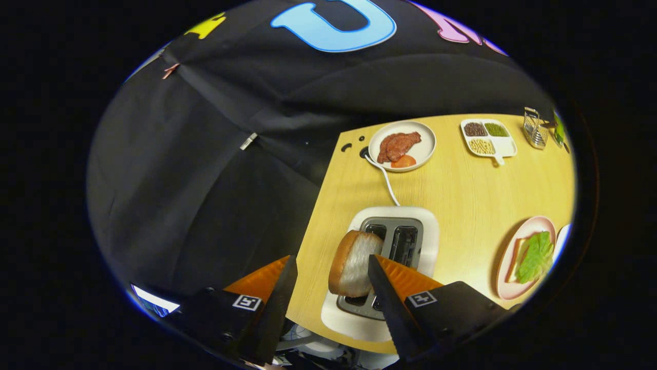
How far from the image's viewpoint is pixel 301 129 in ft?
2.36

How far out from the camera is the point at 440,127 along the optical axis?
1.384ft

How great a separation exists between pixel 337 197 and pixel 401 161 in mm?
223

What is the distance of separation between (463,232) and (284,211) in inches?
29.26

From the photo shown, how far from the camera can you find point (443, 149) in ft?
1.25

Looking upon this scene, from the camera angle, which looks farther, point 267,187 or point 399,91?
point 267,187

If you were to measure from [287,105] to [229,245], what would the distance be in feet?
2.33

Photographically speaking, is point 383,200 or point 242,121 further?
point 242,121

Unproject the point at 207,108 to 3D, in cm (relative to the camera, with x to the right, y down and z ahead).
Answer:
(-57.0, -43.3, 50.3)

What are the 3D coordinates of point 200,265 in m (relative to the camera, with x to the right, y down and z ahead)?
(-0.528, 0.338, 0.444)

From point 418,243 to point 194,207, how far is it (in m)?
0.70

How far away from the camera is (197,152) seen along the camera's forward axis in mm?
497

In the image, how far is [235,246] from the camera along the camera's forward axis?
1.927 feet

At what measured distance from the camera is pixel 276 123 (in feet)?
2.21

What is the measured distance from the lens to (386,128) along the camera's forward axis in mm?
514

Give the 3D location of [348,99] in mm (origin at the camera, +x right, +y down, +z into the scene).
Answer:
(54, -382, 527)

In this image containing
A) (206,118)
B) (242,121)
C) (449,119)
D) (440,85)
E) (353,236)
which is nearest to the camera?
(353,236)

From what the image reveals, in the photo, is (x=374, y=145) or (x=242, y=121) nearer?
(x=374, y=145)

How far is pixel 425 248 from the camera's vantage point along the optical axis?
0.15 meters

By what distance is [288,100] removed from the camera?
1.866ft

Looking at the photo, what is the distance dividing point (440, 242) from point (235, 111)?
902mm

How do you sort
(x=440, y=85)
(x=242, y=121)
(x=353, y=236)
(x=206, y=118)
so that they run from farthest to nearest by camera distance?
1. (x=242, y=121)
2. (x=206, y=118)
3. (x=440, y=85)
4. (x=353, y=236)

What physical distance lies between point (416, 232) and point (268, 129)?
2.500ft
